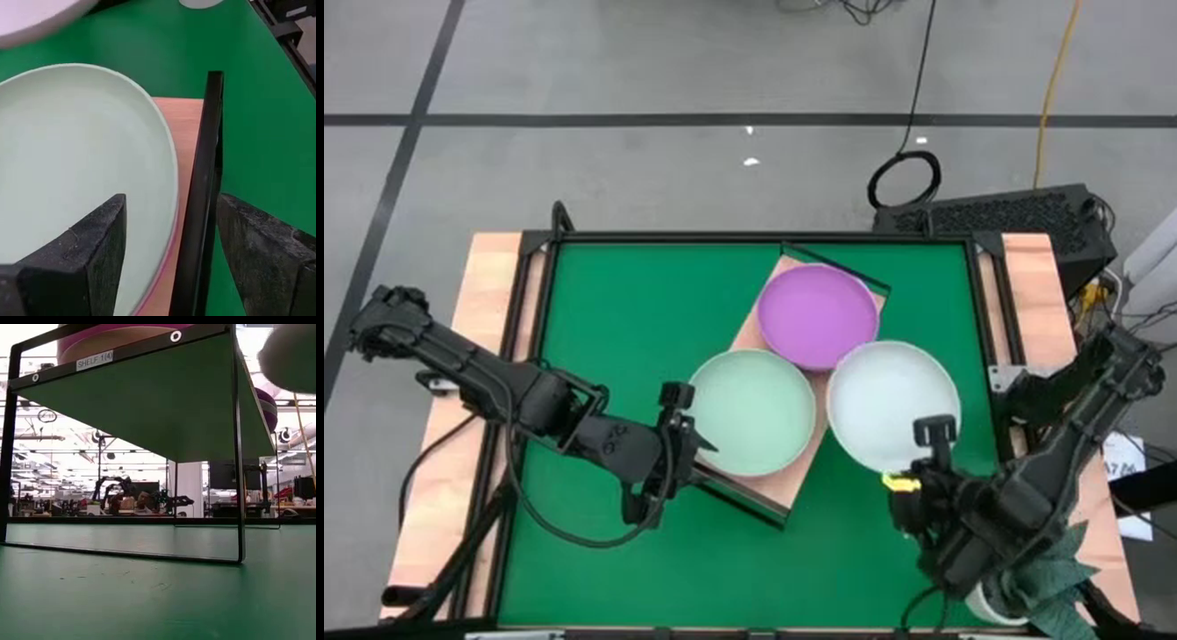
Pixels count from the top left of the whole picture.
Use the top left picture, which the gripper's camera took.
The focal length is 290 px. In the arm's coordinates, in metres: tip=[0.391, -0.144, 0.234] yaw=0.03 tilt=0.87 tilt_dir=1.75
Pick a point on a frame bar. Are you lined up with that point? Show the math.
Frame bar: pixel (202, 177)
Spot straight below the gripper: (183, 243)
Gap right in the picture ≈ 0.014 m
Gap up in the picture ≈ 0.039 m
Picture right, in the arm's axes = (cos(yaw), sin(yaw)) = (cos(0.03), sin(0.03)) = (1.000, 0.030)
Picture up, in the arm's axes = (-sin(yaw), cos(yaw)) = (-0.030, 1.000)
Move = gap right · picture right + gap up · picture up = 0.014 · (1.000, 0.030) + 0.039 · (-0.030, 1.000) = (0.013, 0.039) m
Goal = tip + move = (0.391, -0.144) + (0.013, 0.039) = (0.404, -0.105) m
Length of the move = √(0.013² + 0.039²) = 0.041 m
Lined up (within 0.02 m)? 0.041 ≥ 0.02, so no
